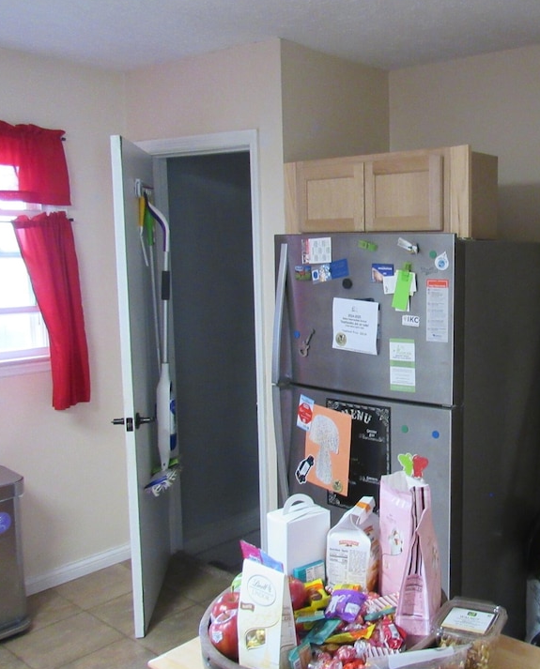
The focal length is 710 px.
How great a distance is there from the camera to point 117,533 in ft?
12.2

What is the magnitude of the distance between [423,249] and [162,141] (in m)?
1.53

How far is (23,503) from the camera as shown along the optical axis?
331 centimetres

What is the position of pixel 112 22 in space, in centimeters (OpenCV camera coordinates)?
(-59, -117, 267)

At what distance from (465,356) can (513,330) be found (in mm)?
340

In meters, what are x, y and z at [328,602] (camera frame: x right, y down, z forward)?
(0.11, 0.52, 1.40)

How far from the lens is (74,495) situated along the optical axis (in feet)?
11.5

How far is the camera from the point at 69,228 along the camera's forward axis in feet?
10.8

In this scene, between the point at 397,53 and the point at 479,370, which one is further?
the point at 397,53

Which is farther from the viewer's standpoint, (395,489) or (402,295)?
(402,295)

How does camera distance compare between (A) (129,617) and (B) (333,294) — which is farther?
(A) (129,617)

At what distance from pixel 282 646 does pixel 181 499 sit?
2679 millimetres

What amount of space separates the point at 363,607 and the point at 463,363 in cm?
119

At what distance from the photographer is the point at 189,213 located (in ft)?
12.3

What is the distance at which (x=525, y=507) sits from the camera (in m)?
2.83

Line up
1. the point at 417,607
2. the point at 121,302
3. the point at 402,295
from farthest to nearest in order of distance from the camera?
the point at 121,302
the point at 402,295
the point at 417,607

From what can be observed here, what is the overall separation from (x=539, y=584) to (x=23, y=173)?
274cm

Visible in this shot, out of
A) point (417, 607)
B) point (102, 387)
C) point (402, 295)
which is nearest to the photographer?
point (417, 607)

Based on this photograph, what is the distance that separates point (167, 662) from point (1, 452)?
2070mm

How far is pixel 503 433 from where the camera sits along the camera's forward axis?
2630mm

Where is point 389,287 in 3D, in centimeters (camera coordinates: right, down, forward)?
(41, -16, 245)

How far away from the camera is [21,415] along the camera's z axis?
10.7 ft

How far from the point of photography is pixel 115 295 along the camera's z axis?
3.60 meters
